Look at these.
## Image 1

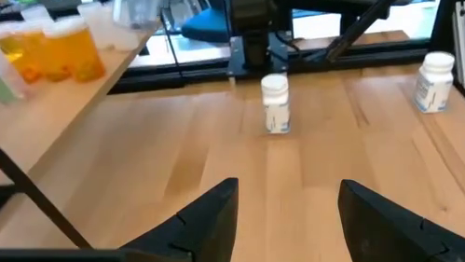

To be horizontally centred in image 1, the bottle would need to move left.
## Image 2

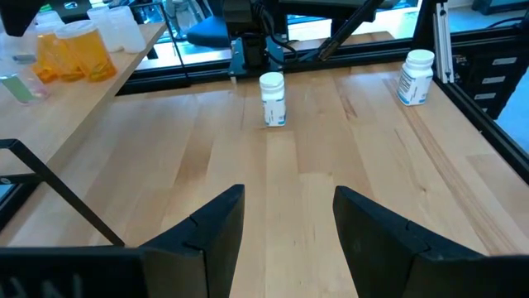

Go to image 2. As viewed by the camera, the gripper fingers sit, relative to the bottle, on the left.
